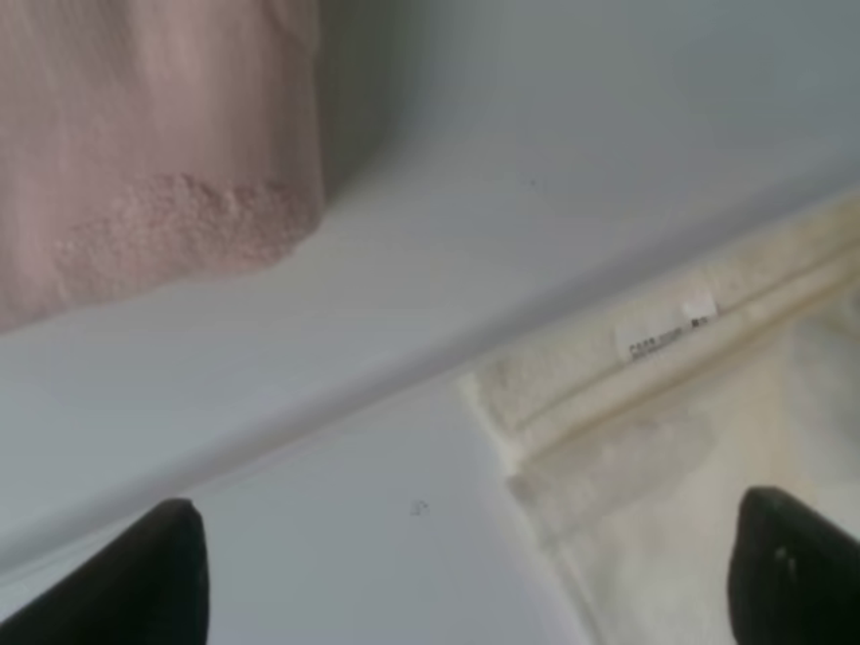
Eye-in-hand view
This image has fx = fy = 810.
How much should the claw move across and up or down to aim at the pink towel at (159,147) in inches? Left: 2.1 inches; up: 1.9 inches
